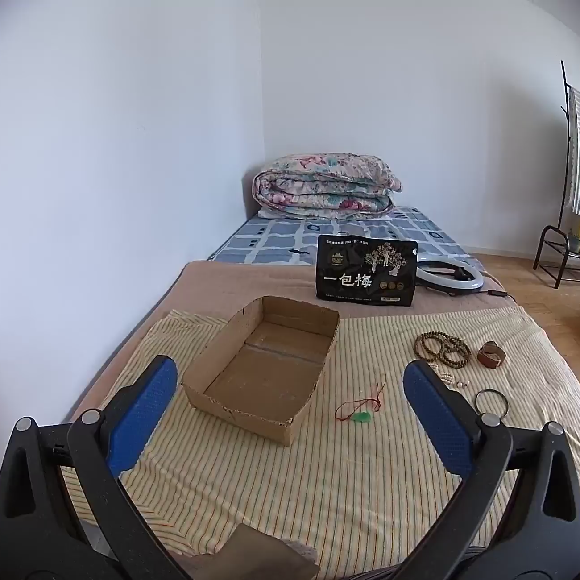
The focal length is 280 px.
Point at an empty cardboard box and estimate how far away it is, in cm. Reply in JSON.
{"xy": [262, 357], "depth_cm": 46.7}
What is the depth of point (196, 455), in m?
0.297
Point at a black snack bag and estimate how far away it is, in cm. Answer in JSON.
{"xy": [367, 273], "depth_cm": 61.2}
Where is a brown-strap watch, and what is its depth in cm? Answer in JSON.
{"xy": [490, 354], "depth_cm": 42.8}
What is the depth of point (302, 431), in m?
0.338
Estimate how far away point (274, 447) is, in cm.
31.5
